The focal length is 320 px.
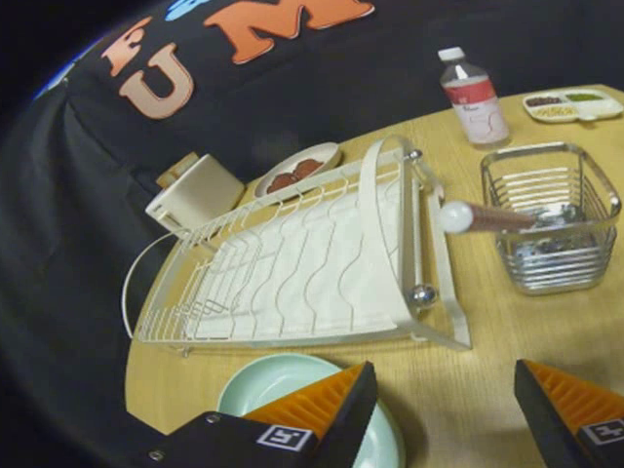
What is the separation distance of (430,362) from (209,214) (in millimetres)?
586

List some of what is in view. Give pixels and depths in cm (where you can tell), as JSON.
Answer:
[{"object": "spoon", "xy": [482, 216]}, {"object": "wire basket", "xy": [555, 228]}, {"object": "pale green plate", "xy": [267, 380], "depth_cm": 29.7}, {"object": "plastic bottle", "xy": [474, 97], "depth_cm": 32.9}, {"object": "white wire dish rack", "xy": [306, 267]}, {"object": "beige box", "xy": [195, 192], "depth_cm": 66.8}]

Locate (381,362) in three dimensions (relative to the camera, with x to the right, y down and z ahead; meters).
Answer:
(0.057, 0.134, 0.266)

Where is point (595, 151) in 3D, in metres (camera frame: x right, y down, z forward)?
(0.331, -0.133, 0.267)

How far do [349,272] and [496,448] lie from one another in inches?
9.91

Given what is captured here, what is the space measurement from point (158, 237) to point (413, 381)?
3.685 ft

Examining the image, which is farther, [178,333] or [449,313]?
[178,333]

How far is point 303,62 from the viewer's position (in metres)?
0.65

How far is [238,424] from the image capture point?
0.291 feet

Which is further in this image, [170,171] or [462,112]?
[170,171]

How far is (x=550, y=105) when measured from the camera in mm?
362

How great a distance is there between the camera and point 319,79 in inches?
26.31

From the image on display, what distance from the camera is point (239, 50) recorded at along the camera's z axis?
0.65 metres

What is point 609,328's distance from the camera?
0.15 metres

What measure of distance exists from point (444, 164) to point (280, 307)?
31.3 centimetres

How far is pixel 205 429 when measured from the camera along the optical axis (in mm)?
85

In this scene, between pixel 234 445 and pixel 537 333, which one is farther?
pixel 537 333

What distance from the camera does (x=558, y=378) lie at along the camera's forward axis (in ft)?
0.29
